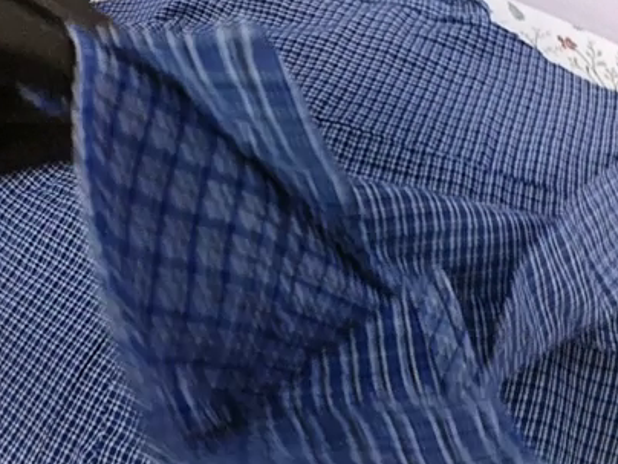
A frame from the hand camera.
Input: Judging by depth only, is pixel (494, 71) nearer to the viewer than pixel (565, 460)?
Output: Nope.
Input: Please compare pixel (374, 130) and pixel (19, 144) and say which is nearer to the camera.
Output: pixel (19, 144)
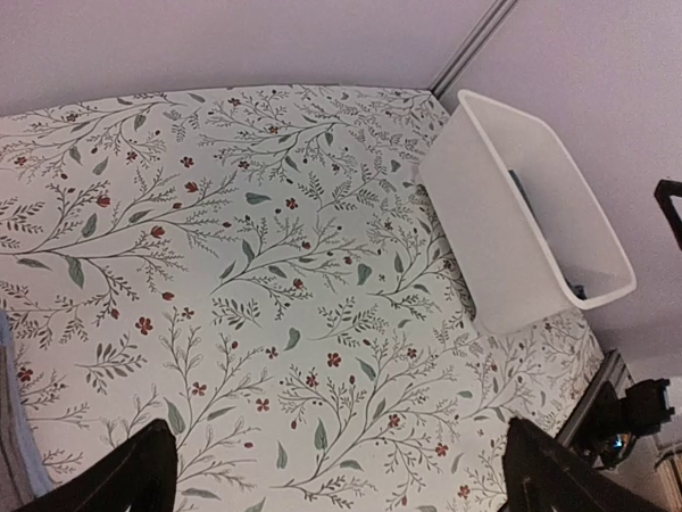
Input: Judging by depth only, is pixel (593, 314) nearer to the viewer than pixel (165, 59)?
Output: Nope.
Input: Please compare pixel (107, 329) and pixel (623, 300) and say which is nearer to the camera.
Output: pixel (107, 329)
